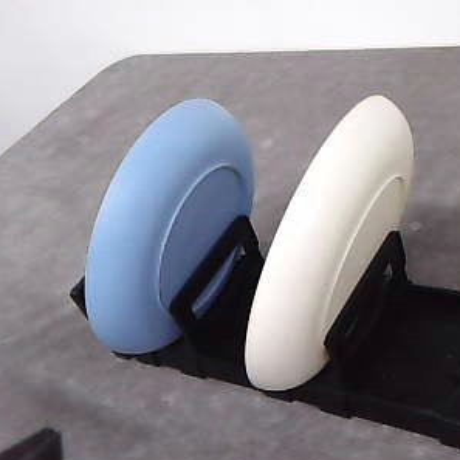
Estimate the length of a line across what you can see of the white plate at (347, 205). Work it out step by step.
Physical span ~ 18.0 cm
Edges: (254, 383), (398, 111)
Apparent span = sqrt((398 - 254)**2 + (383 - 111)**2) = 308 px
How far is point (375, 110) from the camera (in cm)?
39.3
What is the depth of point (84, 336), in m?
0.63
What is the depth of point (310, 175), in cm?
36.6
